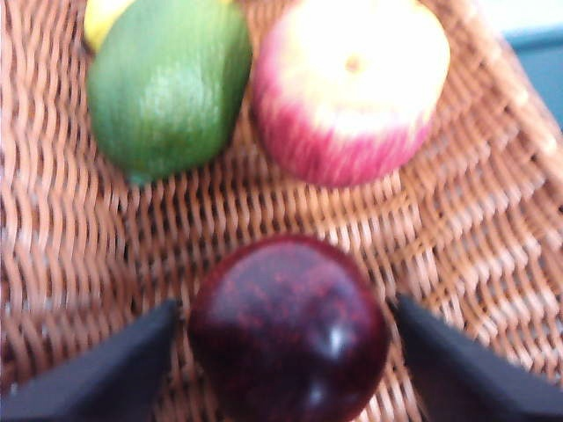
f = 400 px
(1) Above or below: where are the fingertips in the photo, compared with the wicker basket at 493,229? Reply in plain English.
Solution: In the photo, the fingertips are below the wicker basket at 493,229.
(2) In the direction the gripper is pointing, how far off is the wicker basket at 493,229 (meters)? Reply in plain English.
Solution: Only counting the approach direction, the wicker basket at 493,229 is forward of the fingertip plane by 0.038 meters.
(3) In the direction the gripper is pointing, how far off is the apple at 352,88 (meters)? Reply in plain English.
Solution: Only counting the approach direction, the apple at 352,88 is forward of the fingertip plane by 0.028 meters.
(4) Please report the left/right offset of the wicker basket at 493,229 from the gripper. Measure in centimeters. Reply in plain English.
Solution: Measured left/right from the fingertips, the wicker basket at 493,229 sits 7.8 centimeters right.
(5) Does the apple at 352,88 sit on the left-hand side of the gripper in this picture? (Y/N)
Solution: N
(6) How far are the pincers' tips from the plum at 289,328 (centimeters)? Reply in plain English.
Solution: The gap from the gripper tips to the plum at 289,328 is around 2.0 centimeters.
